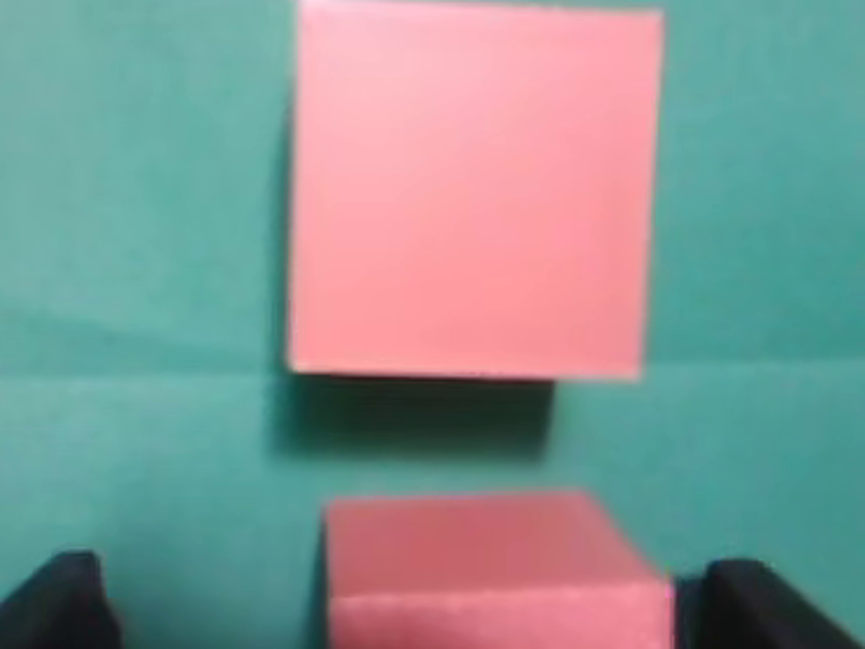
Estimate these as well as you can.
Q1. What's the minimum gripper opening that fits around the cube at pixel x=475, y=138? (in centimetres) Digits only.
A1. 2.9

